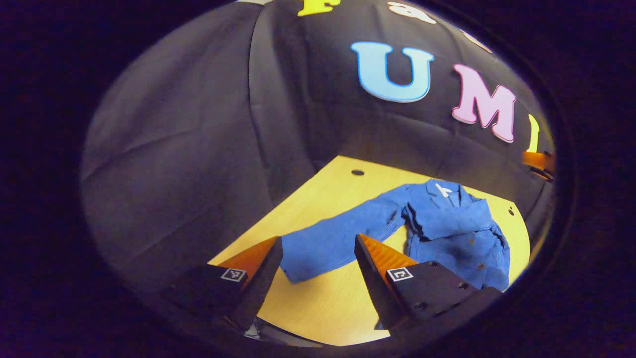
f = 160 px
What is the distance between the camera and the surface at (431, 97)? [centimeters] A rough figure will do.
38 cm.
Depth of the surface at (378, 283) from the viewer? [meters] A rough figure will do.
0.07 m.
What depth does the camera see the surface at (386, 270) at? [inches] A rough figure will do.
3 in.
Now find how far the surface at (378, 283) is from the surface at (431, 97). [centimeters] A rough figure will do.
64 cm.
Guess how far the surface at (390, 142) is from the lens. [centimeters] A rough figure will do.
58 cm.
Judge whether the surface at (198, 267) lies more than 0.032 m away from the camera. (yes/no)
Yes.
